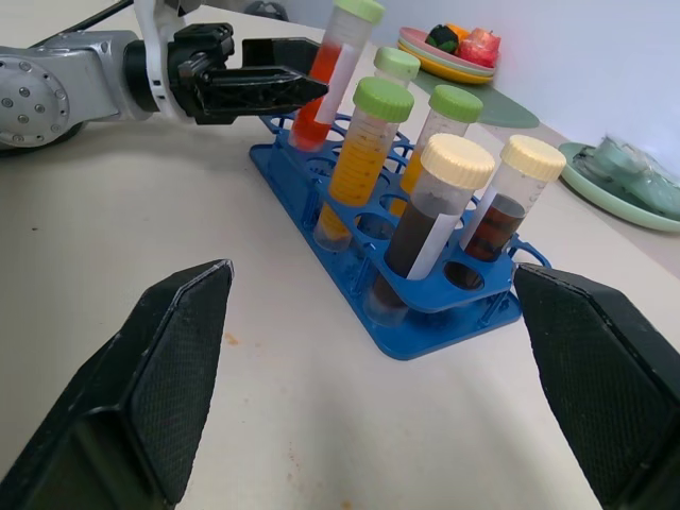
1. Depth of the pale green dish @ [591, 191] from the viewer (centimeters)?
50.7 centimeters
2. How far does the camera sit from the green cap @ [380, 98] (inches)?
9.5 inches
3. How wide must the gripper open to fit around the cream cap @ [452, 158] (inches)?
1.3 inches
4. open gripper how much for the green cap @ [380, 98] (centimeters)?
3.4 centimeters
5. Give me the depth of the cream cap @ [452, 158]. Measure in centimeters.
19.7 centimeters
